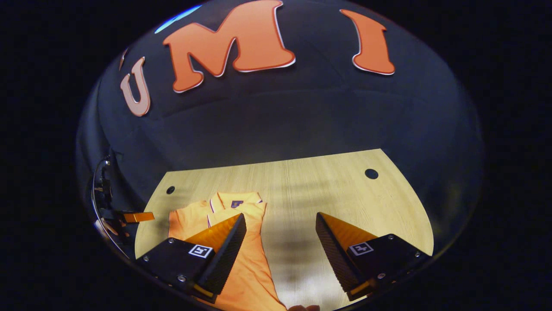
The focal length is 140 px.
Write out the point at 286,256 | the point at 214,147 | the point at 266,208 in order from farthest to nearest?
the point at 214,147 → the point at 266,208 → the point at 286,256

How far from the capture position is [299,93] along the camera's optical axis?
0.320m

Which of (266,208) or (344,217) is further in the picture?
(266,208)

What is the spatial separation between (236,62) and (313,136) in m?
0.347

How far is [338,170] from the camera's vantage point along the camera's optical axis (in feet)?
1.518

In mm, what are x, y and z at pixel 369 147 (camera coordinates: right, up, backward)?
(389, 57, -480)

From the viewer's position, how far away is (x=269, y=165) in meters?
0.548

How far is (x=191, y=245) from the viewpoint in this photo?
6.3 cm

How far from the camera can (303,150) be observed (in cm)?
49.9

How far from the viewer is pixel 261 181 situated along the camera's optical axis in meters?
0.481

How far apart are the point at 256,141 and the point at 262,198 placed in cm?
21.8

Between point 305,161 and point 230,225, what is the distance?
45.1cm

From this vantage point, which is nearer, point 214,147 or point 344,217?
point 344,217

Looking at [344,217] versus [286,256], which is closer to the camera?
[286,256]

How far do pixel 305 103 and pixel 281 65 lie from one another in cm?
13.8

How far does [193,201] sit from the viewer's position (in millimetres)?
436

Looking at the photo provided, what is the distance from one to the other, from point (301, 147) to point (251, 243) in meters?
0.386

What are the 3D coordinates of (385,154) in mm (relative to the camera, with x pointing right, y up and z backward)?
(481, 24, -468)

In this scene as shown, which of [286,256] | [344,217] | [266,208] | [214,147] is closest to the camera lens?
[286,256]

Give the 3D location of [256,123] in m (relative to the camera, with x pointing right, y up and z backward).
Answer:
(-0.060, 0.122, -0.404)

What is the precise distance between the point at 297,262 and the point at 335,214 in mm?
180

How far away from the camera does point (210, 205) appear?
15.79 inches

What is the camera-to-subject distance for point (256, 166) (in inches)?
21.72
